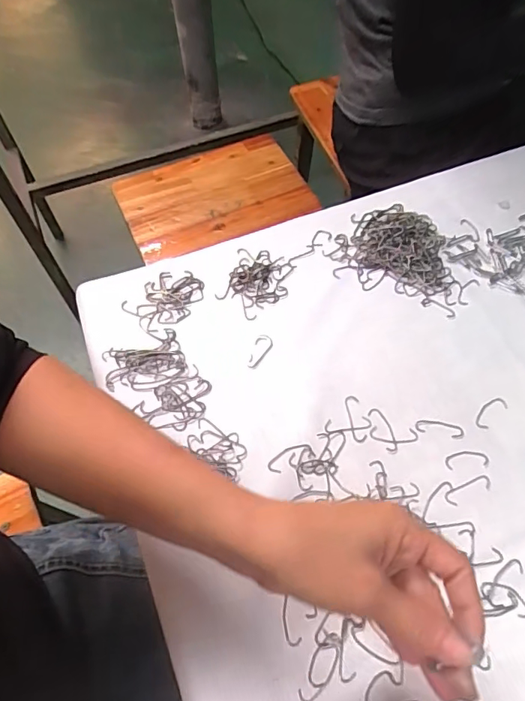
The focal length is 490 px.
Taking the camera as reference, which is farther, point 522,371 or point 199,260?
point 199,260

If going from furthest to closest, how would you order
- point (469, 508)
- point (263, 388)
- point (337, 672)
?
point (263, 388), point (469, 508), point (337, 672)

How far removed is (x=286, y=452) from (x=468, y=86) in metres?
0.557

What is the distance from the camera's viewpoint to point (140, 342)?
1.555ft

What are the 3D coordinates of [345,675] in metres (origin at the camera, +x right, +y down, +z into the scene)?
(0.058, 0.226, 0.340)

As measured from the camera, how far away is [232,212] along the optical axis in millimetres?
797

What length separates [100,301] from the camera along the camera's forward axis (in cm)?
50.5

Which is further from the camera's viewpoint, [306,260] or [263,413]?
[306,260]

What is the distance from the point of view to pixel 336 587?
226 millimetres

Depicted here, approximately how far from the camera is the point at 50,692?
36.2 centimetres

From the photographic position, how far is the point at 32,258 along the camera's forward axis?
163.1 centimetres

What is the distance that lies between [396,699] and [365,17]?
760 mm

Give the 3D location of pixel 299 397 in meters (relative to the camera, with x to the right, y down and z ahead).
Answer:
(0.034, 0.042, 0.443)

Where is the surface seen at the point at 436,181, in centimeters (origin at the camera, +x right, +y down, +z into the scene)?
(21.0, -20.4, 58.9)

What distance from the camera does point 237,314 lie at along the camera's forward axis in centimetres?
49.2

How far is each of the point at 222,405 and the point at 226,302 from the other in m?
0.115

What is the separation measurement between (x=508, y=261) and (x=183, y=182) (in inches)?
21.15

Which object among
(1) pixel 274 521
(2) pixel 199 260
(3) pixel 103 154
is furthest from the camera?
(3) pixel 103 154

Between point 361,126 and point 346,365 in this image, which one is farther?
point 361,126

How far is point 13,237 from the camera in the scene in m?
1.606

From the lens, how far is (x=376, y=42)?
0.640 meters

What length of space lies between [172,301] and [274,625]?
0.996ft

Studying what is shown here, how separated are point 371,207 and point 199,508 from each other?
422 millimetres
